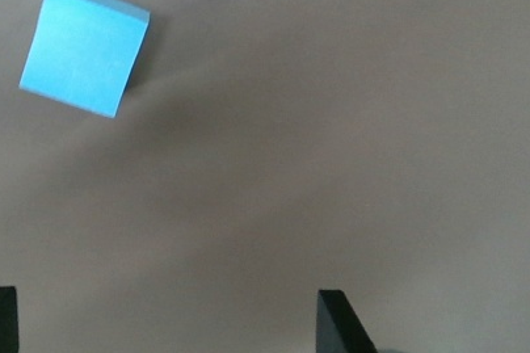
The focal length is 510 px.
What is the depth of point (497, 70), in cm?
38.6
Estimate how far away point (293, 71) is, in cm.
37.0
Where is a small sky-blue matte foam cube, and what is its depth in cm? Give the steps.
Position in the image: (89, 32)
Edges: (35, 31), (132, 64)
Size in the image = √((132 - 35)² + (64 - 31)²) = 102 px
Actual size ≈ 5.7 cm
Distance = focal length · actual size / size in the image = 510 · 5.7 / 102 = 28.5 cm
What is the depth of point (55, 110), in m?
0.361
